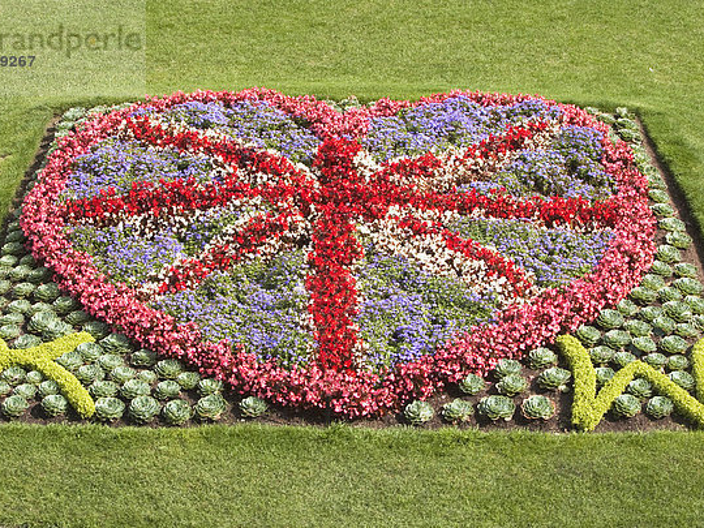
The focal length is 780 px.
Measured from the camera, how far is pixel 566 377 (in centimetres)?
965

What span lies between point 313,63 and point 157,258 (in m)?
7.41

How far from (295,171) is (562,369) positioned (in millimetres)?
5196

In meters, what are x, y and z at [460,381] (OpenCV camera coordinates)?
(1.35, 1.45, 9.65)

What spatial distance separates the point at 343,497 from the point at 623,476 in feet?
10.3

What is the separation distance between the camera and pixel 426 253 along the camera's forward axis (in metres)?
11.1

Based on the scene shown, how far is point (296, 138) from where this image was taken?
42.8 ft

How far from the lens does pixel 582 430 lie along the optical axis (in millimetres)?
9198

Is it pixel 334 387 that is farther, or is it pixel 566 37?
pixel 566 37

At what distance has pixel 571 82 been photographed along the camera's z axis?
52.9ft

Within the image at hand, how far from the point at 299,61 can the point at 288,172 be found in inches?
209

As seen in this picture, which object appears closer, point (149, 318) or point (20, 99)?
point (149, 318)

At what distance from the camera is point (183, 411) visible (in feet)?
30.0

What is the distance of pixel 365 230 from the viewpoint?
11.3m

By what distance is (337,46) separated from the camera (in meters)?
17.3

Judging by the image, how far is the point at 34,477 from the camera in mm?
8573

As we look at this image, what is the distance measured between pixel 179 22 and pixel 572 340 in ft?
40.8

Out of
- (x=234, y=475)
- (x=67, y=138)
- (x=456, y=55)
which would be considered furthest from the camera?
(x=456, y=55)

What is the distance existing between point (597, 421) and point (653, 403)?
785 mm

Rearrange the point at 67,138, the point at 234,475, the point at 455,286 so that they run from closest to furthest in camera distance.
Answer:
the point at 234,475, the point at 455,286, the point at 67,138

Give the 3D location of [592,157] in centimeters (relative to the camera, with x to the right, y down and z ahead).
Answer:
(400, -178, 1299)

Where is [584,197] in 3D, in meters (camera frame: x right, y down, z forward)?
(3.62, -1.03, 12.17)

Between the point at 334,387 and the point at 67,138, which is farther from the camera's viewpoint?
the point at 67,138
